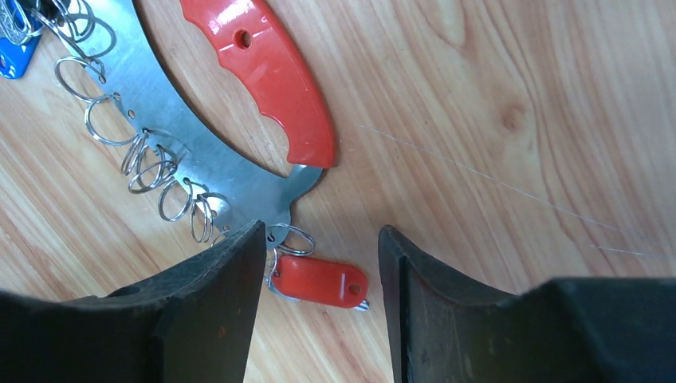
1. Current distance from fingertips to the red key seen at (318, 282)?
0.033 m
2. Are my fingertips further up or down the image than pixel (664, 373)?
up
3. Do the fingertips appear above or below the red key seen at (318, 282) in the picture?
above
